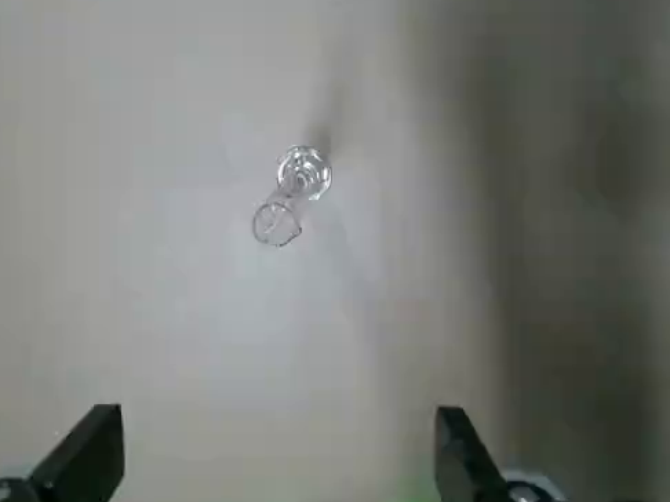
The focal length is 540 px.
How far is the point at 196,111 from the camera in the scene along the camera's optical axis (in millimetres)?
570

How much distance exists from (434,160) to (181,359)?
384 millimetres

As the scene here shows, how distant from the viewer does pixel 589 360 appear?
25.31 inches

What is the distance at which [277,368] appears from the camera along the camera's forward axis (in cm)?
65.5

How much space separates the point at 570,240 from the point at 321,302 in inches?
11.28

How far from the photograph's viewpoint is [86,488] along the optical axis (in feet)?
0.385

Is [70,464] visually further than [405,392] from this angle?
No

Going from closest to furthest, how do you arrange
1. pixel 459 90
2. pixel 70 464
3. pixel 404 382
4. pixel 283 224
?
pixel 70 464, pixel 459 90, pixel 283 224, pixel 404 382

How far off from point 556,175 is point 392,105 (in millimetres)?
193

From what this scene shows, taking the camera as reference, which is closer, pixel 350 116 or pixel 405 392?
pixel 350 116

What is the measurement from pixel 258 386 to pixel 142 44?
0.417 meters

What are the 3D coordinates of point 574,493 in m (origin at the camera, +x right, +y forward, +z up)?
(0.303, 0.694, -0.307)

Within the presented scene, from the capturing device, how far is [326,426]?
0.676 meters

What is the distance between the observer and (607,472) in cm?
68.4

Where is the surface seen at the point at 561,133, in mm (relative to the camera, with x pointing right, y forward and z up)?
(239, 571, 125)

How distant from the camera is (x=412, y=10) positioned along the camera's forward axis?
54.0 centimetres

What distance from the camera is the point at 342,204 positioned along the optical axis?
59.7cm

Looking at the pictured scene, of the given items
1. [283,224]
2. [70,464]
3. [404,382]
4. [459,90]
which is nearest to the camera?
[70,464]

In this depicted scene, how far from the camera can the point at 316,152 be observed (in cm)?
58.0

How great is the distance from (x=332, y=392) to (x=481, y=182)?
1.004 feet

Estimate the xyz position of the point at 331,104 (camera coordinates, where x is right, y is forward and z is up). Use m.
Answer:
(-0.004, 0.567, 0.156)

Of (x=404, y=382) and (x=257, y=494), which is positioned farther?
(x=257, y=494)

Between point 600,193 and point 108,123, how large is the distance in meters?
0.543
